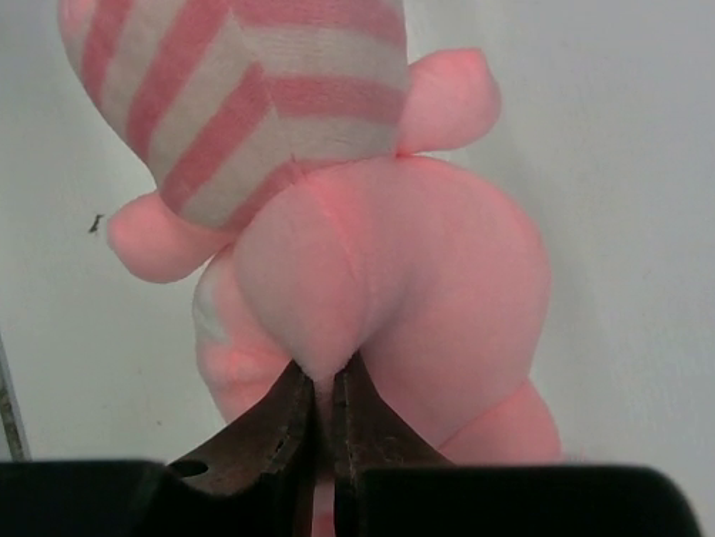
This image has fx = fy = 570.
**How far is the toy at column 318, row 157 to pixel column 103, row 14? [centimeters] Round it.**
Somewhere around 6cm.

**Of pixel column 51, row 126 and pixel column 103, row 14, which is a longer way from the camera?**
That's pixel column 51, row 126.

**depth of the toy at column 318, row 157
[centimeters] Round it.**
The camera is 13cm from the toy at column 318, row 157.

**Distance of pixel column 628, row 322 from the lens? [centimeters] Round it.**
Looks like 29cm.

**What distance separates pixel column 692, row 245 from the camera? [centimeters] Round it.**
Around 29cm.

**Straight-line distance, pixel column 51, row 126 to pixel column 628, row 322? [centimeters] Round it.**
That's roughly 33cm.

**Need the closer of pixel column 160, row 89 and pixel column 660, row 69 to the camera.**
Looks like pixel column 160, row 89.

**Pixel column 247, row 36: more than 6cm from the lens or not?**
yes

